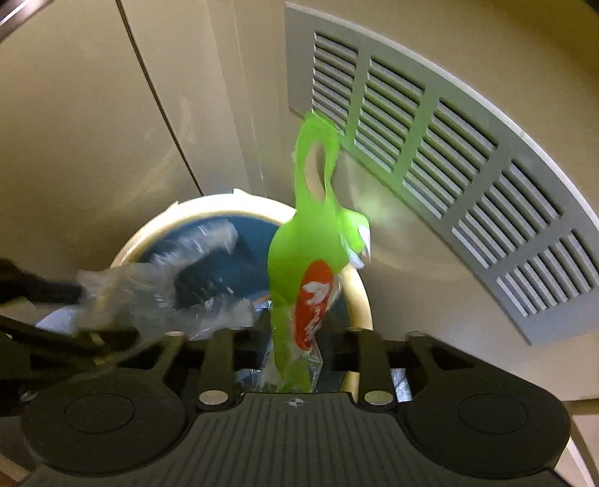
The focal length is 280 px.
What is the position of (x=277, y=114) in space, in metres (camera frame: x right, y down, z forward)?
(-0.019, -0.123, 0.234)

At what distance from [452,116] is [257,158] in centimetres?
26.8

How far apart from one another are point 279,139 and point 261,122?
28 mm

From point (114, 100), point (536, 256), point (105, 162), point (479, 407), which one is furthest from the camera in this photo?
point (105, 162)

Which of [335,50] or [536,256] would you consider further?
[335,50]

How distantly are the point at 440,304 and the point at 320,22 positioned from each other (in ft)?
0.73

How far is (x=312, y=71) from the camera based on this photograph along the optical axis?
15.9 centimetres

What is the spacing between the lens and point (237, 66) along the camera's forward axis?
0.718 feet

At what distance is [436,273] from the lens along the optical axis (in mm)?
193

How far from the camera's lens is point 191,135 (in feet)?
0.83

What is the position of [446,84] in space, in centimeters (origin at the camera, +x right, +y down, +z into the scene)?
(6.5, -7.3, 9.6)

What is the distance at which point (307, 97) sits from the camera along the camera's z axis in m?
0.18

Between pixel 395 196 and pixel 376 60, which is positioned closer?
pixel 376 60

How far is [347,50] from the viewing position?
0.408 feet

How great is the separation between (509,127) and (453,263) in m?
0.11

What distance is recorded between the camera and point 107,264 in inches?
11.00

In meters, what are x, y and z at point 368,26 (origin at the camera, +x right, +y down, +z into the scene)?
(0.035, -0.110, 0.103)

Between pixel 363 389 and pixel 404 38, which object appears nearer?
pixel 363 389

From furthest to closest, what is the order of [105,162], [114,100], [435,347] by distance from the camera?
[105,162], [114,100], [435,347]

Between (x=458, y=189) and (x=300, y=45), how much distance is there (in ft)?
0.43

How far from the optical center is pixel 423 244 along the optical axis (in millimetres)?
186

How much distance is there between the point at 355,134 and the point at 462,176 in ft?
0.25

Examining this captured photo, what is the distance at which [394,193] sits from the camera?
0.18m
